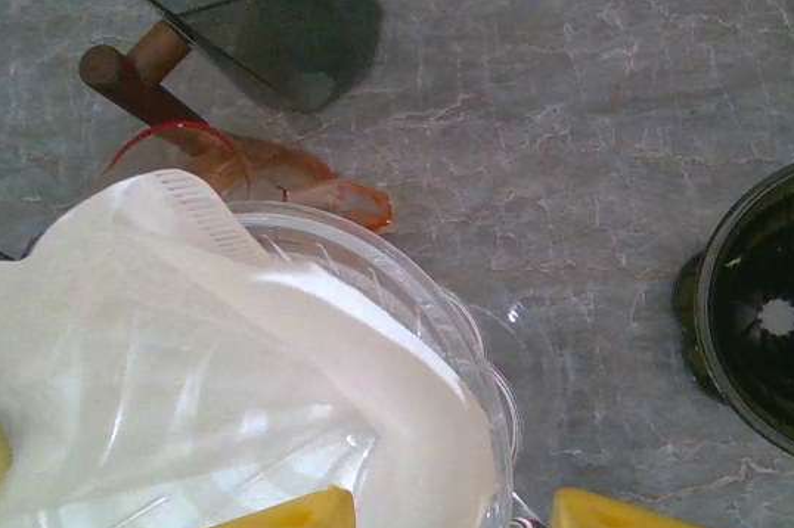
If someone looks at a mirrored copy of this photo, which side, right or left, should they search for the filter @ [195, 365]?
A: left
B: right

B: right

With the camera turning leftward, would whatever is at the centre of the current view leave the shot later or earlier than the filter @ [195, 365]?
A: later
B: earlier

B: earlier

